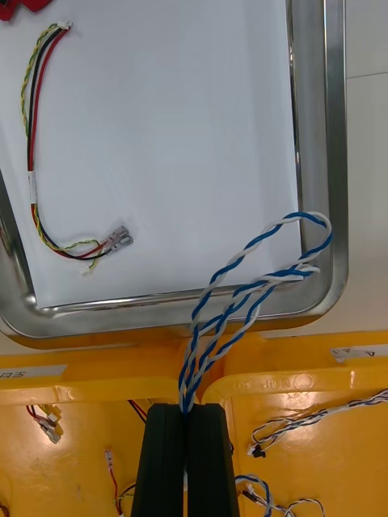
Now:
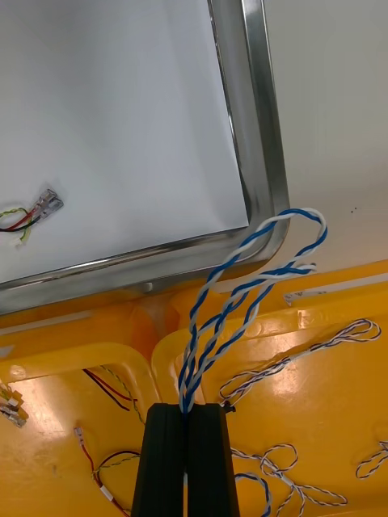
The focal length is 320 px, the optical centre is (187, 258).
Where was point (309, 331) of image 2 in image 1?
[352, 388]
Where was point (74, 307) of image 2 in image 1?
[131, 337]
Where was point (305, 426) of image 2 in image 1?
[335, 484]
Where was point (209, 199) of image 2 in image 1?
[268, 251]
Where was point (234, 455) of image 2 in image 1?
[258, 502]
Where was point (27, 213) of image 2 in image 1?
[98, 245]
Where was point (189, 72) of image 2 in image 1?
[265, 137]
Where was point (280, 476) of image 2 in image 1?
out of view
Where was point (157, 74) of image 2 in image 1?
[235, 136]
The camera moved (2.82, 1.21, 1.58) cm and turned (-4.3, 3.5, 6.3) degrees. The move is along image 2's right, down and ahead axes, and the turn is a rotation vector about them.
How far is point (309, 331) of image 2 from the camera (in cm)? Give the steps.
In image 1: (352, 388)
Lens distortion: small
Corrected for the turn = (352, 388) rotated by (4.3, -3.5, -6.3) degrees = (335, 341)
Shift in x = 335 - 309 = 26 px
Pixels from centre = 335 - 187 = 148 px
Depth = (focal length * move right - pixels from centre * move ahead) / shift = (320 * 2.82 - 148 * 1.58) / 26 = (902.4 - 233.84) / 26 = 668.56 / 26 = 25.7 cm
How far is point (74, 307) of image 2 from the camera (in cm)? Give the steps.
In image 1: (131, 337)
Lens distortion: small
Corrected for the turn = (131, 337) rotated by (4.3, -3.5, -6.3) degrees = (119, 319)
Shift in x = 119 - 74 = 45 px
Pixels from centre = 119 - 187 = -68 px
Depth = (focal length * move right - pixels from centre * move ahead) / shift = (320 * 2.82 - (-68) * 1.58) / 45 = (902.4 - (-107.44)) / 45 = 1009.84 / 45 = 22.4 cm
